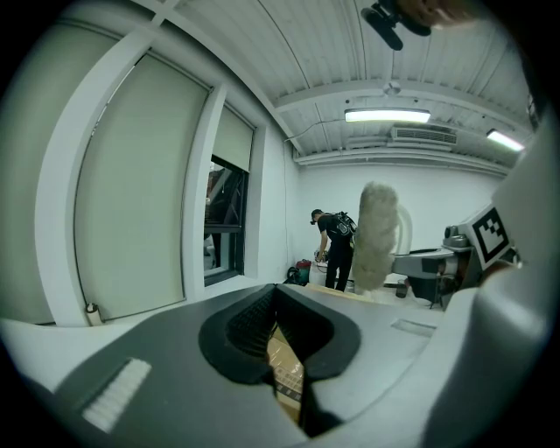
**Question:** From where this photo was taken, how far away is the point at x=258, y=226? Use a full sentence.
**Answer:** The point at x=258, y=226 is at a depth of 166.0 cm.

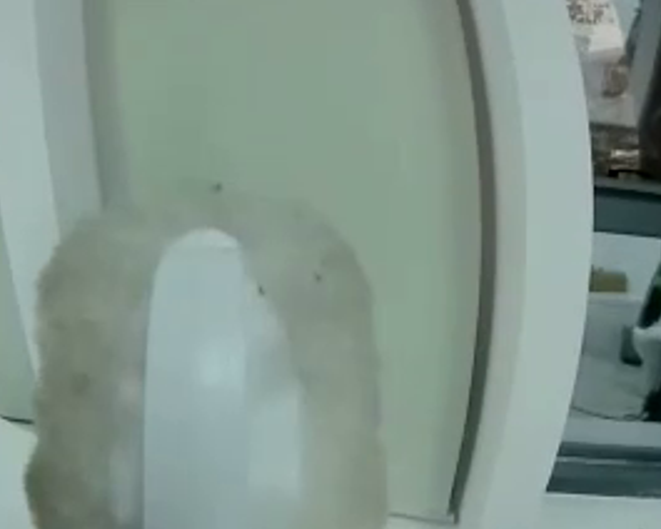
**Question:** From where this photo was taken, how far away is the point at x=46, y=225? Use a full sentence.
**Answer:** The point at x=46, y=225 is at a depth of 69.1 cm.

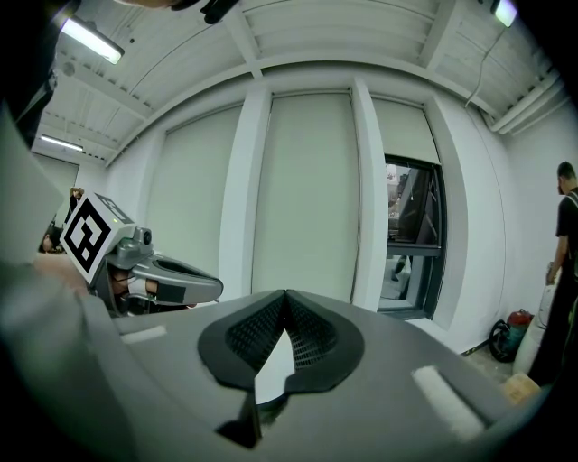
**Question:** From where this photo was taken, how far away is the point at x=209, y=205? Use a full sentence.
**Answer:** The point at x=209, y=205 is at a depth of 115.8 cm.

